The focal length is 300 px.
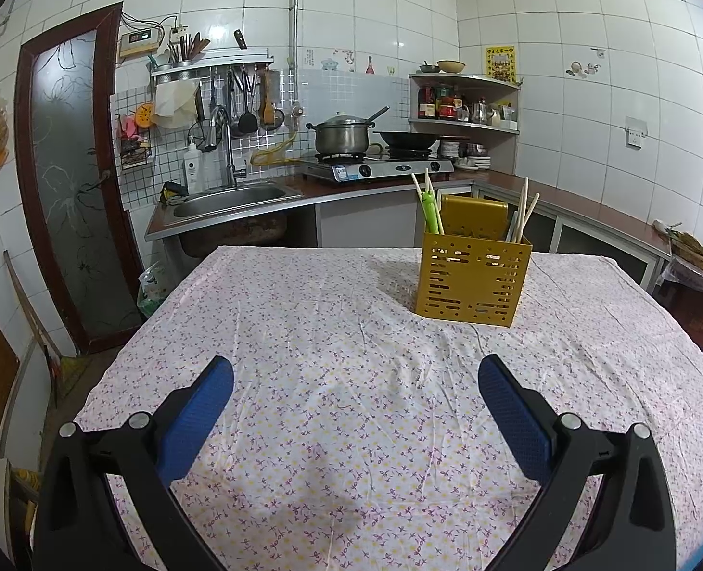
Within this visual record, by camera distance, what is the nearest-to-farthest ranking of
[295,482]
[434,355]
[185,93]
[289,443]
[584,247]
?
[295,482] < [289,443] < [434,355] < [185,93] < [584,247]

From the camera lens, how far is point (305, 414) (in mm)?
284

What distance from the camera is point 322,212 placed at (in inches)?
43.68

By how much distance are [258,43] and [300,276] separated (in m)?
1.38

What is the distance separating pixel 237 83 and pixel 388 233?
103.7cm

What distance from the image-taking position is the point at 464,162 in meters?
1.76

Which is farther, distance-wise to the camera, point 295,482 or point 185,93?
point 185,93

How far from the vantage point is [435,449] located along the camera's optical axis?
245mm

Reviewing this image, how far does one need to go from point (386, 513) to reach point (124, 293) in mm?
1704

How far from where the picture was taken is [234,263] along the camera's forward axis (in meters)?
0.57

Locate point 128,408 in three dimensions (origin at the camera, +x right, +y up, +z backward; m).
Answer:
(-0.260, -0.146, -0.253)

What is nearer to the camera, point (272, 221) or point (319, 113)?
point (272, 221)

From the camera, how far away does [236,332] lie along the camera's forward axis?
39.4 centimetres

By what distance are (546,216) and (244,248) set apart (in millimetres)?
1264

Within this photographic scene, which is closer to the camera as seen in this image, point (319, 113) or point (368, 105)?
point (319, 113)

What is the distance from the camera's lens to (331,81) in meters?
1.38

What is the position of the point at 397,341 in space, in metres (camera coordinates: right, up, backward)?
(0.060, -0.073, -0.382)

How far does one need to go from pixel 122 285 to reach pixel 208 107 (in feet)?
3.38

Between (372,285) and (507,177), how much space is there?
1.63 metres

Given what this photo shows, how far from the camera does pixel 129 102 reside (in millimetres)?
894

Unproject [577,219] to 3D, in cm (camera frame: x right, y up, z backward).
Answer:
(97.8, 27.6, -99.0)

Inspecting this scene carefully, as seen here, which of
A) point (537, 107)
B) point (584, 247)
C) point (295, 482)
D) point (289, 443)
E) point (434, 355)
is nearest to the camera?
point (295, 482)

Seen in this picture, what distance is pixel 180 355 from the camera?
1.124ft
